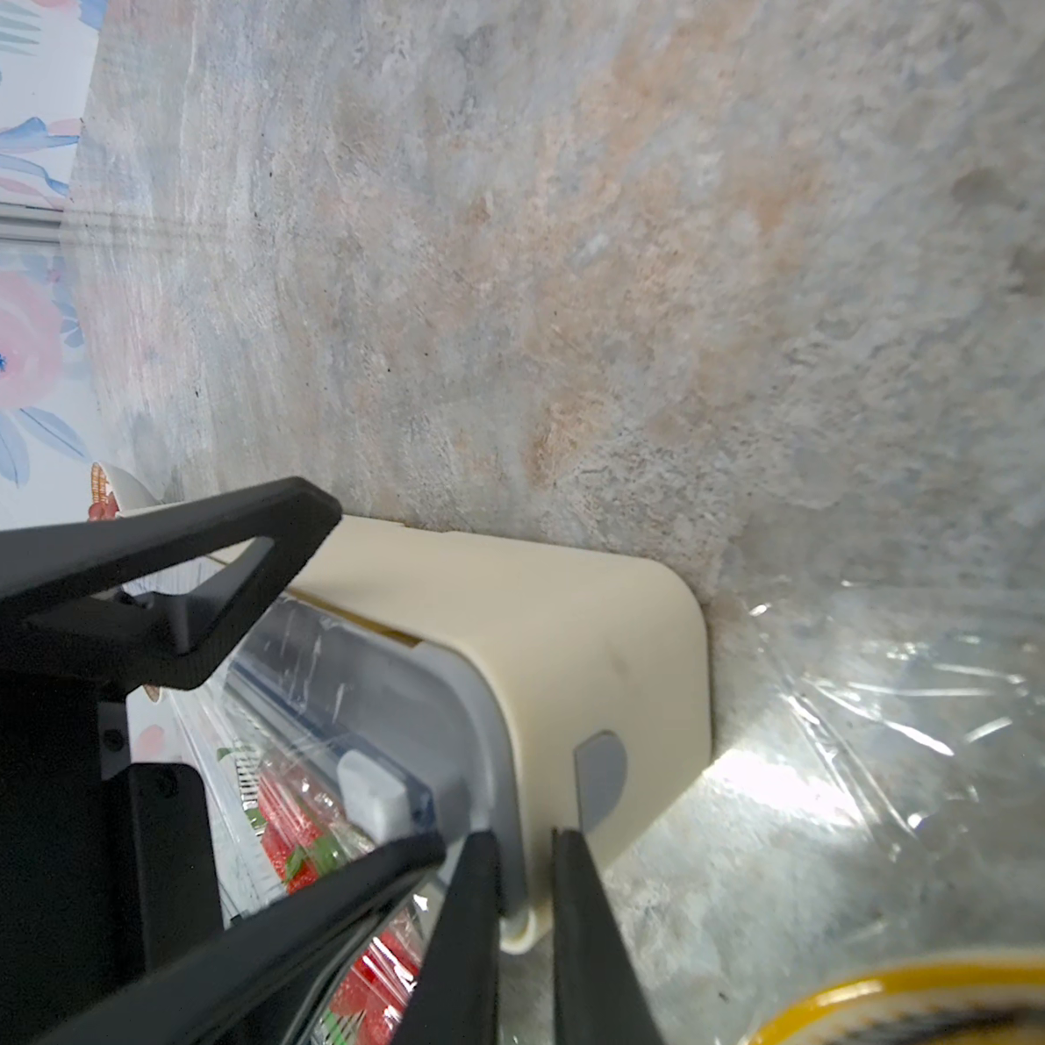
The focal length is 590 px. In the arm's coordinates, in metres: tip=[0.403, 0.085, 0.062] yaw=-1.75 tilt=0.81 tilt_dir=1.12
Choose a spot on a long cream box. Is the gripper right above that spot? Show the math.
Long cream box: at (555, 627)
Spot straight below the gripper: (636, 789)
Error right in the image ~ -0.013 m
Error up in the image ~ 0.029 m
Image right, in the arm's axes = (cos(yaw), sin(yaw)) = (cos(-1.75), sin(-1.75)) = (-0.178, -0.984)
Image up, in the arm's axes = (-sin(yaw), cos(yaw)) = (0.984, -0.178)
Move = error right * image right + error up * image up = -0.013 * (-0.178, -0.984) + 0.029 * (0.984, -0.178) = (0.031, 0.008) m
New position = tip + move = (0.403, 0.085) + (0.031, 0.008) = (0.434, 0.093) m
Length of the move = sqrt(0.031**2 + 0.008**2) = 0.032 m
Lined up (within 0.02 m)? 0.032 >= 0.02, so no
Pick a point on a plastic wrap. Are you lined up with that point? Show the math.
Plastic wrap: at (913, 720)
Spot straight below the gripper: (636, 789)
Error right in the image ~ 0.036 m
Error up in the image ~ 0.016 m
Image right, in the arm's axes = (cos(yaw), sin(yaw)) = (cos(-1.75), sin(-1.75)) = (-0.178, -0.984)
Image up, in the arm's axes = (-sin(yaw), cos(yaw)) = (0.984, -0.178)
Move = error right * image right + error up * image up = 0.036 * (-0.178, -0.984) + 0.016 * (0.984, -0.178) = (0.009, -0.038) m
New position = tip + move = (0.403, 0.085) + (0.009, -0.038) = (0.412, 0.047) m
Length of the move = sqrt(0.009**2 + (-0.038)**2) = 0.039 m
Lined up (within 0.02 m)? 0.039 >= 0.02, so no
